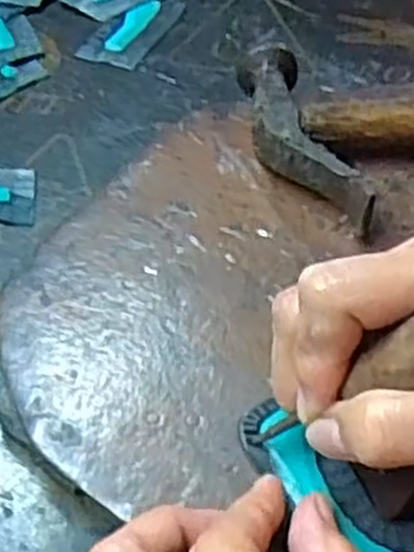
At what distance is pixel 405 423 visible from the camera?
235 millimetres

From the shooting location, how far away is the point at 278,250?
35.1 centimetres

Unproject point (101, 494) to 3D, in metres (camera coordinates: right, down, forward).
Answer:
(-0.035, 0.071, 0.279)

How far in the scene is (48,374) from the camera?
1.014ft

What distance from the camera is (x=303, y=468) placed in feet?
0.929

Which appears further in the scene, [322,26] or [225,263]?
[322,26]

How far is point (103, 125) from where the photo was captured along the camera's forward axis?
430 millimetres

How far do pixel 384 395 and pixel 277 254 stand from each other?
11.8cm

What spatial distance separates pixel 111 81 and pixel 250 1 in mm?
106

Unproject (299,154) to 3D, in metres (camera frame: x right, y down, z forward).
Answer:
(0.038, -0.050, 0.364)

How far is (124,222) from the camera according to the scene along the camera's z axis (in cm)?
36.2

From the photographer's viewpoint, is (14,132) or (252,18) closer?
(14,132)

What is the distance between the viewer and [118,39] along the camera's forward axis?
0.472 m

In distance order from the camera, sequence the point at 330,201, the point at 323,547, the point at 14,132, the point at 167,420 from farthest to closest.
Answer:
the point at 14,132
the point at 330,201
the point at 167,420
the point at 323,547

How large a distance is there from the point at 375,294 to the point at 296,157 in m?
0.137

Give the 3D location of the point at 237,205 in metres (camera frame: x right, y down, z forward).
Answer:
(0.013, -0.030, 0.371)

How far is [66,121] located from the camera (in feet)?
1.419

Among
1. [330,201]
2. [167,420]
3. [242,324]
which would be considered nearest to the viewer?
[167,420]

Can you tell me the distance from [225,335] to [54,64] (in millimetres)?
211

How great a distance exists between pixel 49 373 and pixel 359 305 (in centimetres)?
12.4

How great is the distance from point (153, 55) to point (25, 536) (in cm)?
27.7

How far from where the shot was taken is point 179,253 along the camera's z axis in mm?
350

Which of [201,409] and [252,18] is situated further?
[252,18]
